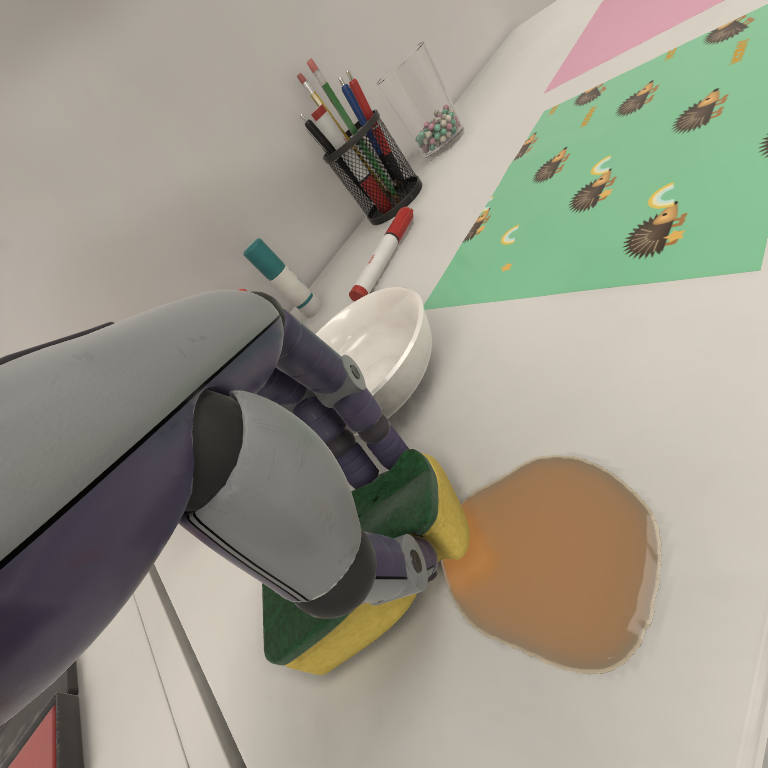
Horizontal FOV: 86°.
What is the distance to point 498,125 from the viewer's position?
483 millimetres

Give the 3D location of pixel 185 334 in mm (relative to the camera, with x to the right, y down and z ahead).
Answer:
(-41, -10, 85)

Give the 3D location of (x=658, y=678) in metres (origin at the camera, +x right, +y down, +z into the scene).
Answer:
(0.077, 0.083, 0.115)

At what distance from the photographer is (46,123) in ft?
1.208

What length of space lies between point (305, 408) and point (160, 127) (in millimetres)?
414

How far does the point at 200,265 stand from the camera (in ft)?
1.504

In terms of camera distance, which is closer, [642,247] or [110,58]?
[642,247]

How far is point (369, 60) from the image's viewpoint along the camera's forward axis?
1.884 ft

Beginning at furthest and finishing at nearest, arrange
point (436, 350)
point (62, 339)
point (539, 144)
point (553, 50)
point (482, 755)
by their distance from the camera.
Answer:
1. point (553, 50)
2. point (539, 144)
3. point (436, 350)
4. point (482, 755)
5. point (62, 339)

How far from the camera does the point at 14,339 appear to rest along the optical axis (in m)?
0.367

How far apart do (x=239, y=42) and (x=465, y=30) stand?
1.397 feet

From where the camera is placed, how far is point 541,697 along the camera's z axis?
12.9cm

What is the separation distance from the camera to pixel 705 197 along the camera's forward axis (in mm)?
216

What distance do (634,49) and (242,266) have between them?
45.1cm

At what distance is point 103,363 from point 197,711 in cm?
22.9

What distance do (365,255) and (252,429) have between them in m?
0.435

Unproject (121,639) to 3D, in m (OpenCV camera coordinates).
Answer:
(-0.188, 0.183, 0.294)

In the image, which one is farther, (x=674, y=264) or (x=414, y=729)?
(x=674, y=264)

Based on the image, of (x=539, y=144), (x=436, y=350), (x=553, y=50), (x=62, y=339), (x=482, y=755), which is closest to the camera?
(x=62, y=339)

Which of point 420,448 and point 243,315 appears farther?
point 420,448

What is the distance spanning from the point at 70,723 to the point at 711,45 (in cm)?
64.0

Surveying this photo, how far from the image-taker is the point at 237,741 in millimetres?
185

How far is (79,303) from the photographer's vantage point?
0.394 m
